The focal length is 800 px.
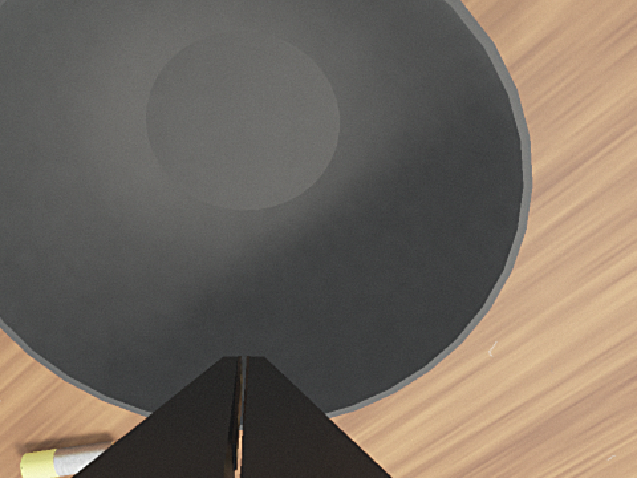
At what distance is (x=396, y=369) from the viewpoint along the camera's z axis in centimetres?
30.8

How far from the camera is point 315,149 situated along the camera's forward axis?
0.330 meters

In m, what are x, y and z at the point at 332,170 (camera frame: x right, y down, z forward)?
(0.006, -0.029, 0.335)

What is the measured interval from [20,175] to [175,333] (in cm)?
9.1

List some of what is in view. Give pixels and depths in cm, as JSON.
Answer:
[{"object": "battery", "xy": [60, 460], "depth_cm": 41.2}, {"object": "bowl", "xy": [232, 187], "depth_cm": 33.9}]

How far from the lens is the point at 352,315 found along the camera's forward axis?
33.2 centimetres

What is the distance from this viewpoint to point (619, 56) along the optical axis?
1.046 ft

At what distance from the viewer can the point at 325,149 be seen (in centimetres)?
33.1

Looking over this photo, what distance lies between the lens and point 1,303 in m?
0.283

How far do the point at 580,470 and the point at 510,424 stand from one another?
0.184 feet

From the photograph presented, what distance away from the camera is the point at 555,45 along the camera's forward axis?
31.5 cm

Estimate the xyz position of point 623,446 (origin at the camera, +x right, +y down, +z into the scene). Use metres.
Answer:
(0.163, 0.111, 0.435)

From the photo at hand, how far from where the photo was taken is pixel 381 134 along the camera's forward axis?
1.056ft

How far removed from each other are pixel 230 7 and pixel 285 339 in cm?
13.6

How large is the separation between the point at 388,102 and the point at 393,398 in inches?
6.61
